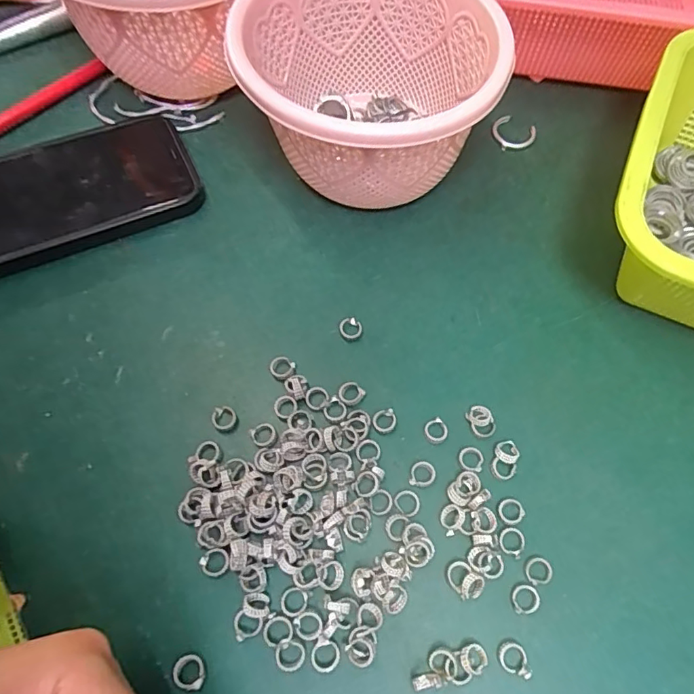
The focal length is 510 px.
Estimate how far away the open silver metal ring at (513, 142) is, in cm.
36.8
